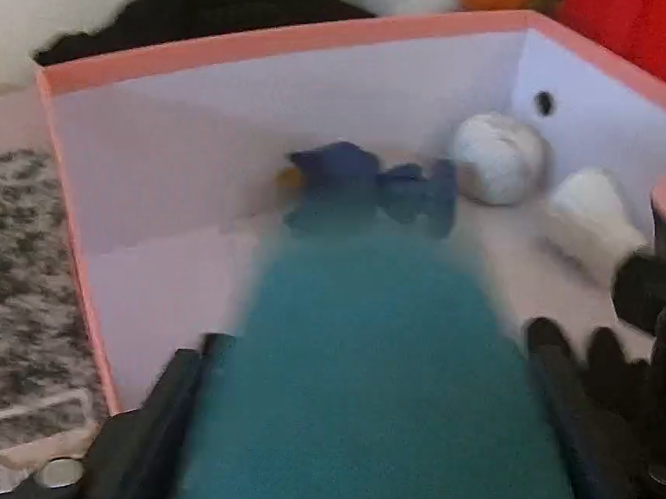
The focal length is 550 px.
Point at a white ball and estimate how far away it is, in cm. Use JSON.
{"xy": [498, 152], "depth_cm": 37.0}
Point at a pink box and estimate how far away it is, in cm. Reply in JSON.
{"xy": [172, 142], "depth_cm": 28.2}
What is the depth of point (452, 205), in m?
0.348
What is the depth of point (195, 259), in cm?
30.6
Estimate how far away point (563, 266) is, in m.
0.333
